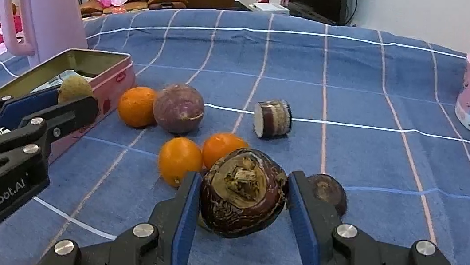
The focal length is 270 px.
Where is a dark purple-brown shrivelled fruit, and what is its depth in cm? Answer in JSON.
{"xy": [244, 187], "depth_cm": 10.4}
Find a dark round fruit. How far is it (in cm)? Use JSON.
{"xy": [326, 189], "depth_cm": 17.4}
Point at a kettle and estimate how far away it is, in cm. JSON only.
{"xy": [52, 26], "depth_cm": 39.7}
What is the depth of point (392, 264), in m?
0.06
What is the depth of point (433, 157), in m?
0.22
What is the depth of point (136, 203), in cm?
18.5
